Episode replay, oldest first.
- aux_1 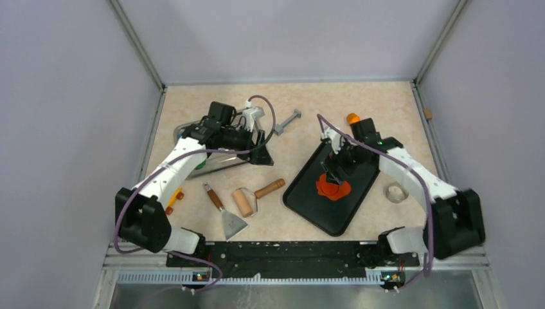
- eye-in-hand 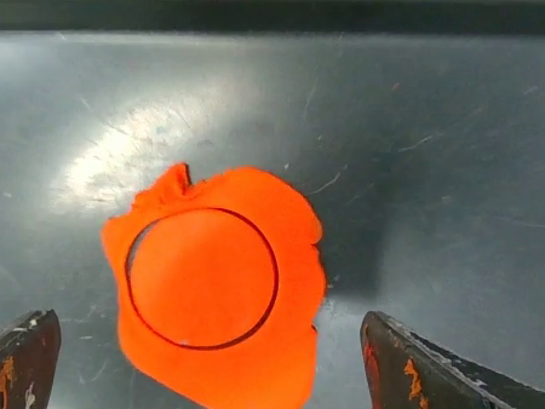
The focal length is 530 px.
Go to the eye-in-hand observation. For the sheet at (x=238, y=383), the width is 0.091 metres.
